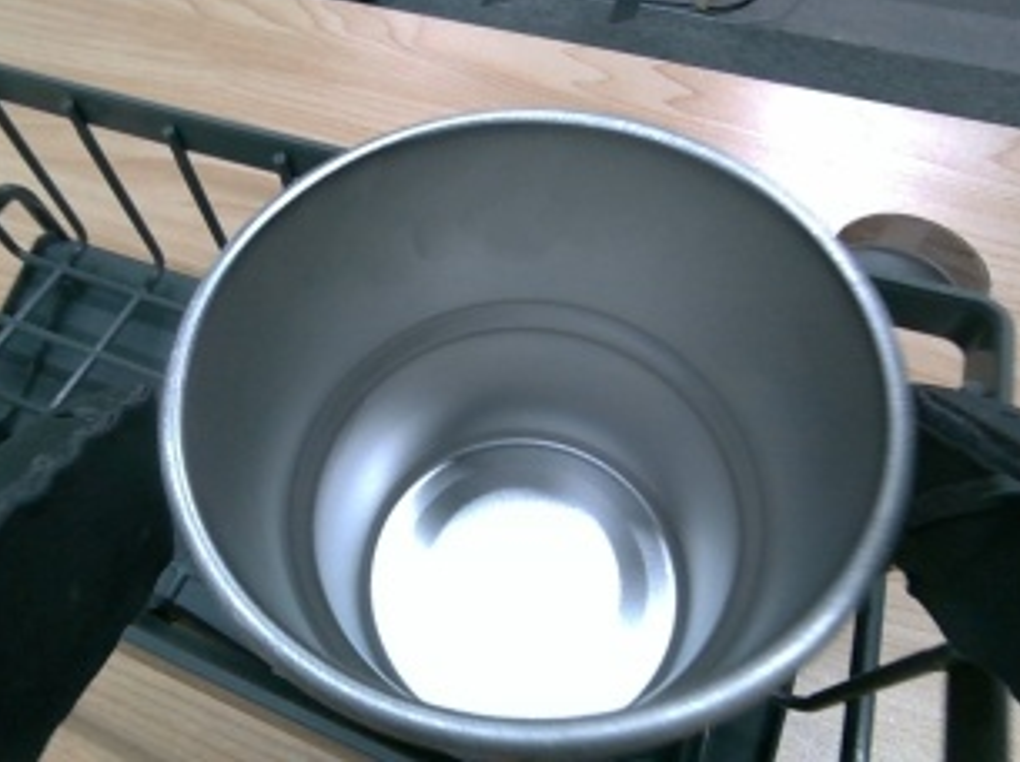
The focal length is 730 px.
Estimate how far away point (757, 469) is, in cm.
9.9
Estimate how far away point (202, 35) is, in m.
0.343
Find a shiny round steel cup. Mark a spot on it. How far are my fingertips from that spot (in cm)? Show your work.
Where the fingertips would meet: pixel (517, 402), depth: about 11.2 cm
Shiny round steel cup: pixel (536, 409), depth: about 12.7 cm
Forward = object depth - fingertip depth = 12.7 - 11.2 = 1.5 cm
Right of the fingertips: about 0.5 cm
Down from the fingertips: about 0.2 cm
Distance = sqrt(forward^2 + right^2 + down^2) = sqrt(1.5^2 + 0.5^2 + 0.2^2) = 1.6 cm
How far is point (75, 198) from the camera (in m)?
0.287
